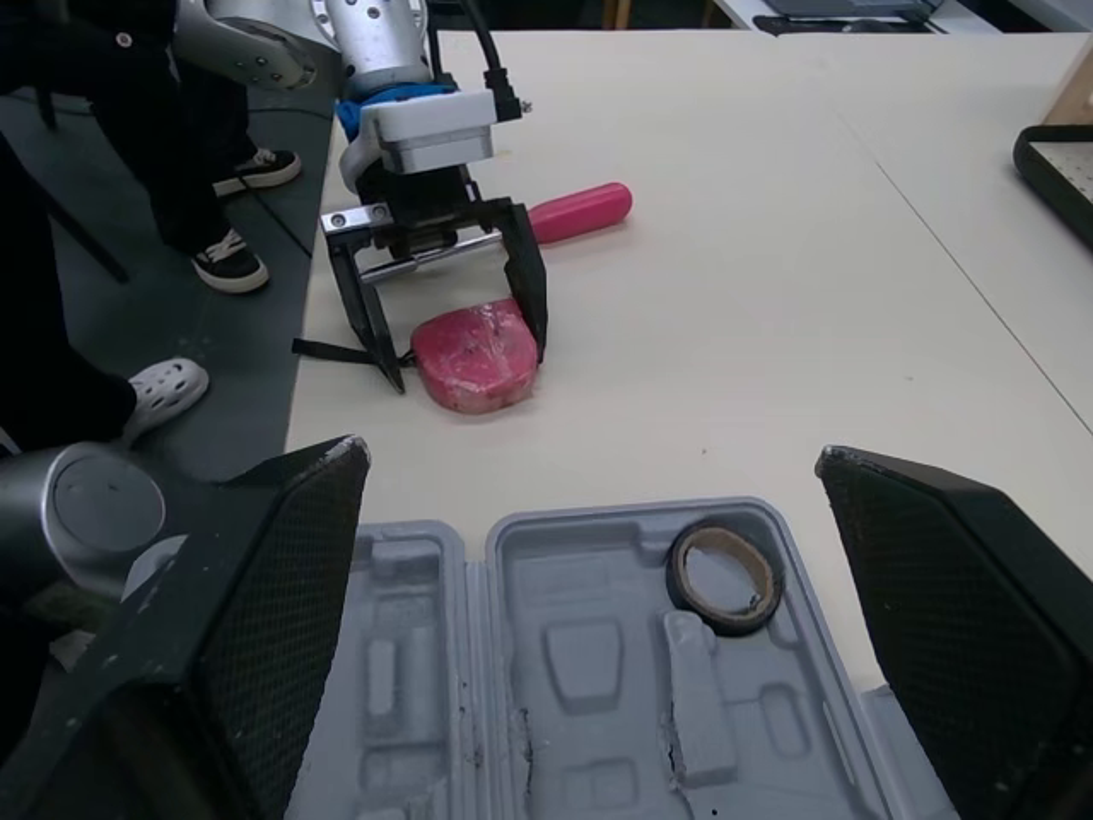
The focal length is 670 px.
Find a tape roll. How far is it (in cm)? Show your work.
Pixel: (707, 537)
Endpoints: (670, 555), (775, 607)
Size in pixels = √((775 − 670)² + (607 − 555)²) = 117 px
Physical size ≈ 4.3 cm
Distance from the camera = focal length × physical size / size in pixels = 670 × 4.3 / 117 = 24.6 cm
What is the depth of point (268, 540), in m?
0.067
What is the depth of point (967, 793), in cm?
6.9
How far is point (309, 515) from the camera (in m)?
0.079
